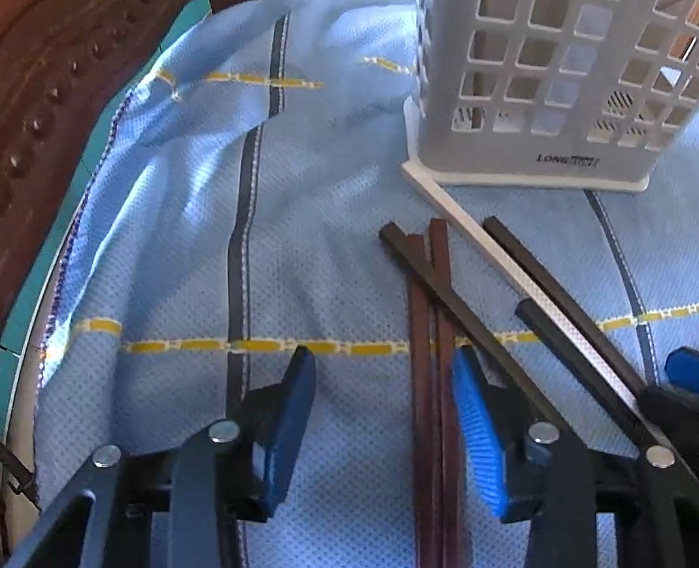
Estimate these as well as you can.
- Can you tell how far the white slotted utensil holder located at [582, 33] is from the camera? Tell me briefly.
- Looks like 98mm.
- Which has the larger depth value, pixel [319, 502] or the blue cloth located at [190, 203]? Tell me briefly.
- The blue cloth located at [190, 203] is further away.
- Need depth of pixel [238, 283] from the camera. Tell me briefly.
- It's 145mm away.
